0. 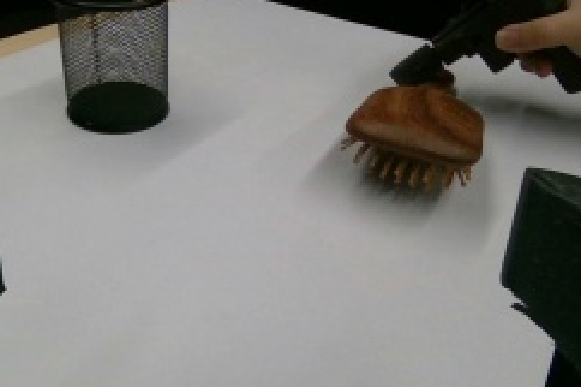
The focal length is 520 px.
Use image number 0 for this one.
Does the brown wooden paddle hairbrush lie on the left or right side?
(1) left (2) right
2
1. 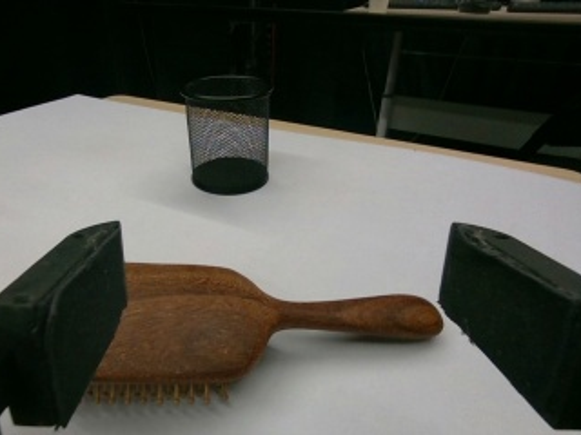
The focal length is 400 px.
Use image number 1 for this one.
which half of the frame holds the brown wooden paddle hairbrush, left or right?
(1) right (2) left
2
